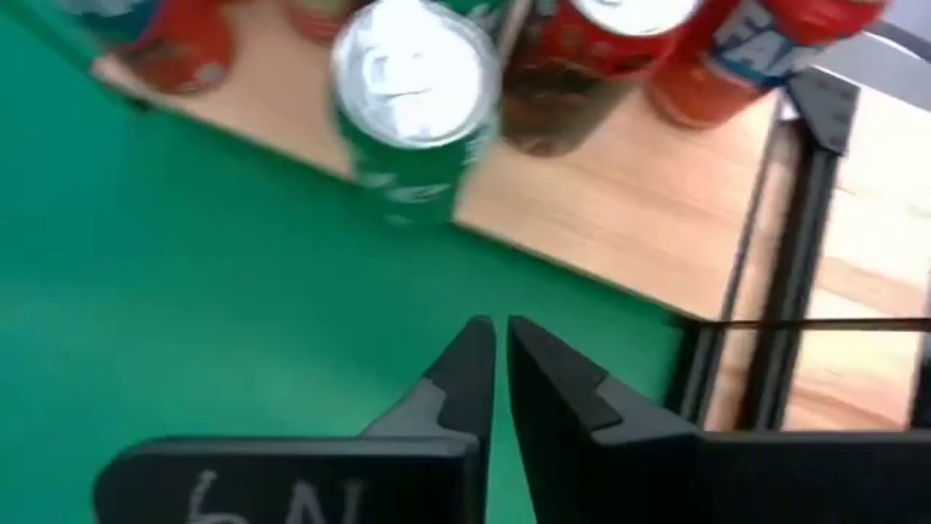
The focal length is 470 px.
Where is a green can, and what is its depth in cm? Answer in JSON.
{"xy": [418, 80], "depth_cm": 16.2}
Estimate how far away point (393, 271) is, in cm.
31.9
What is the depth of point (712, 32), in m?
0.238
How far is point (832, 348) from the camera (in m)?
0.342
